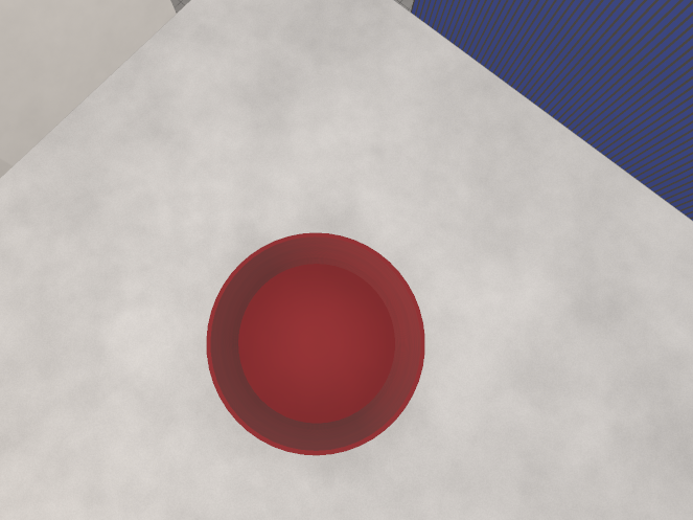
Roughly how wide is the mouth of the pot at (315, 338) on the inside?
11 cm

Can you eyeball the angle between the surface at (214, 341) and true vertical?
5°

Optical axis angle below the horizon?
78°

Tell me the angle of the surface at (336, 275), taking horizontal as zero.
0°

